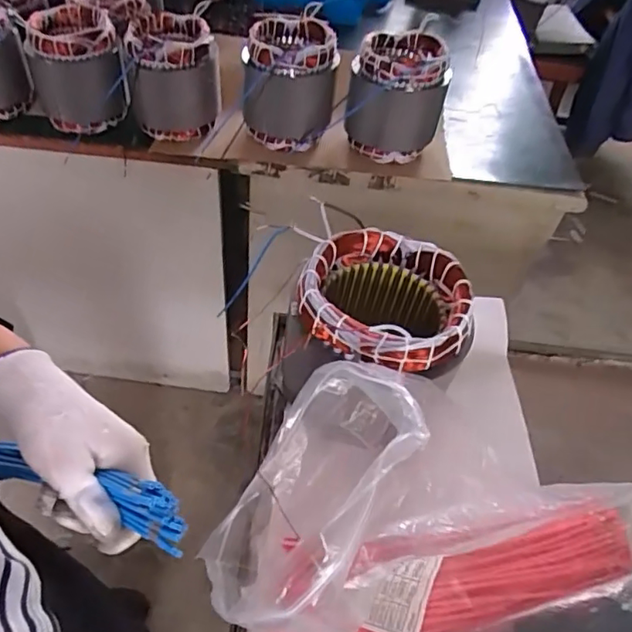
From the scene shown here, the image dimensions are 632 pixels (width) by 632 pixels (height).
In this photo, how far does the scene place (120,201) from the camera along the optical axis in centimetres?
105.4

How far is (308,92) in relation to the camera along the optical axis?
0.89m

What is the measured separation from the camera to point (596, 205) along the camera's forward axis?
2.54 m

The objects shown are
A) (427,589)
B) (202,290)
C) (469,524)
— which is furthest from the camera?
(202,290)

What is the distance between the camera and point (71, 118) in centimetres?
93.0

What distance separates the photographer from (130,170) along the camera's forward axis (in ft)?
3.22

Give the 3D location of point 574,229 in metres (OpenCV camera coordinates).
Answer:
(1.051, -0.349, 2.344)

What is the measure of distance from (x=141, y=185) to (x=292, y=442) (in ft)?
2.44

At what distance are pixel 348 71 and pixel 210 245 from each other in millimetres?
431

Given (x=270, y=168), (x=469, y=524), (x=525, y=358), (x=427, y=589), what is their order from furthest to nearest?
1. (x=270, y=168)
2. (x=525, y=358)
3. (x=427, y=589)
4. (x=469, y=524)

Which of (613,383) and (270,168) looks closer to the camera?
(613,383)

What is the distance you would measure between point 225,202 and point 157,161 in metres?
0.15

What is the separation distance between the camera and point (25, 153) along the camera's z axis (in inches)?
39.28

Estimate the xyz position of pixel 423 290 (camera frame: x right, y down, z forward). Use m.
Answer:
(0.097, -0.022, 0.507)

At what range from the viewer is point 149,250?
116.1 centimetres

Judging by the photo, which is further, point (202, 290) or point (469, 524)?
point (202, 290)

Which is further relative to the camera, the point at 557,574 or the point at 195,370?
the point at 195,370

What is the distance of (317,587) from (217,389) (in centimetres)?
127.2

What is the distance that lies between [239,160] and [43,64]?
0.35 m

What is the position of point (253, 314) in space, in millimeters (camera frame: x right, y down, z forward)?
(-146, -4, 1245)

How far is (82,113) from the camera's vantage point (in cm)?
93.0

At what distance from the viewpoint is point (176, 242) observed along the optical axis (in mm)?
1137

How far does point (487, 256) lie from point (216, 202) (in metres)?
0.60
